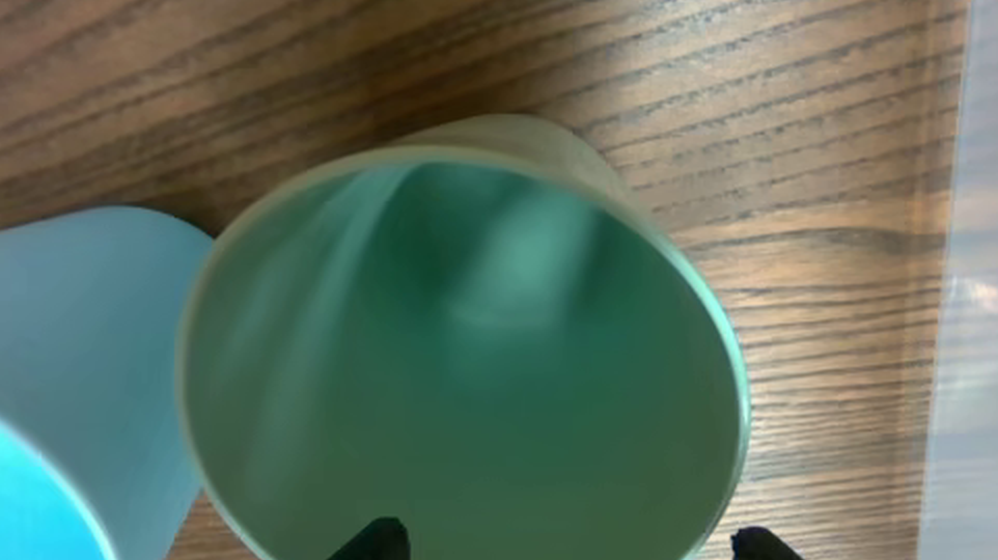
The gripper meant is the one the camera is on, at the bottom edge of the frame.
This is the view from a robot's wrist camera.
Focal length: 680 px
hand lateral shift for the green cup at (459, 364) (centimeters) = left by 2.6
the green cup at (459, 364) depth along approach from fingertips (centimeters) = 6.2
